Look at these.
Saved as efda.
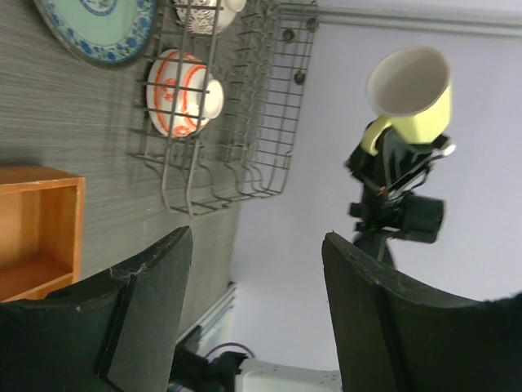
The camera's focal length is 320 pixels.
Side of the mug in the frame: right.
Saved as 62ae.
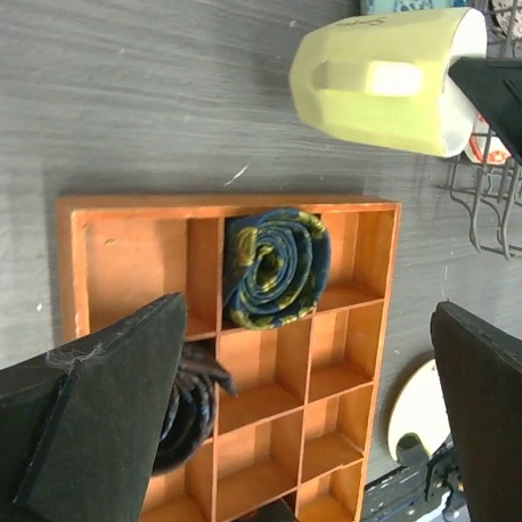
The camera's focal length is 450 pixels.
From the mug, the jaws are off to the left as seen in the photo.
